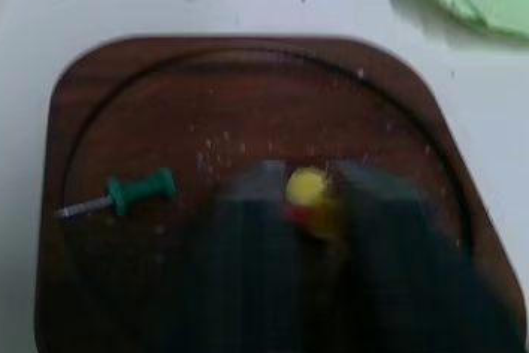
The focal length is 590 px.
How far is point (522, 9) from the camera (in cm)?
17.9
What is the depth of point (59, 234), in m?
0.11
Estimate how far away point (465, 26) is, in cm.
18.3
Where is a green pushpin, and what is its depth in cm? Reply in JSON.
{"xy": [121, 196], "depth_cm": 11.5}
